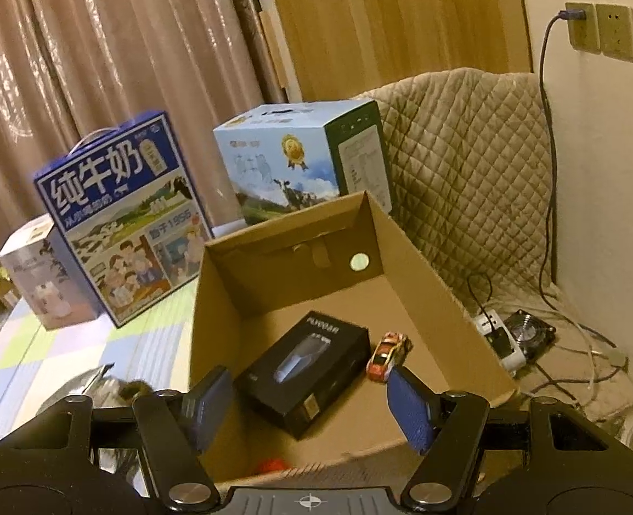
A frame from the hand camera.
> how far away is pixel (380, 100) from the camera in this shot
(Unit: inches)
27.9
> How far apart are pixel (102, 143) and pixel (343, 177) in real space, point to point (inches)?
14.1
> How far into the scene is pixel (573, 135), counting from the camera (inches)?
27.1
